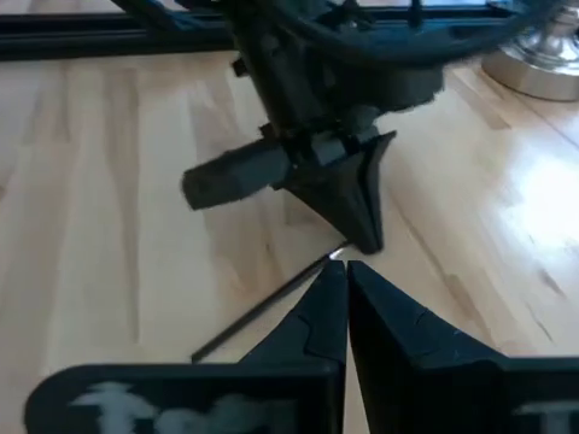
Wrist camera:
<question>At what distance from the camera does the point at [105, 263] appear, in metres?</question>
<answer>0.253</answer>
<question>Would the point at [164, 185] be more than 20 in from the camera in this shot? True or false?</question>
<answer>false</answer>
